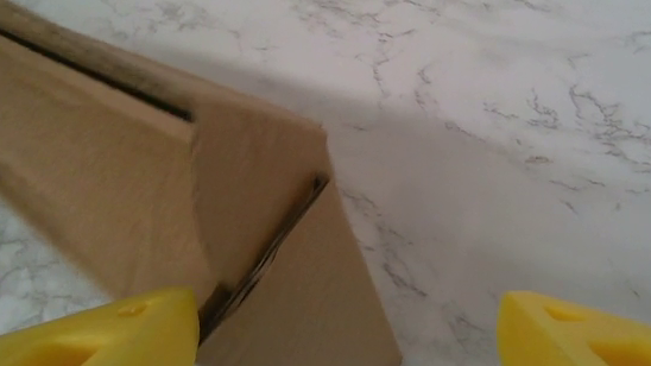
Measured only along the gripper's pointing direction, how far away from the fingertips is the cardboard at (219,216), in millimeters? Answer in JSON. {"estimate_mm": 8}
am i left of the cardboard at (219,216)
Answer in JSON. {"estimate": false}
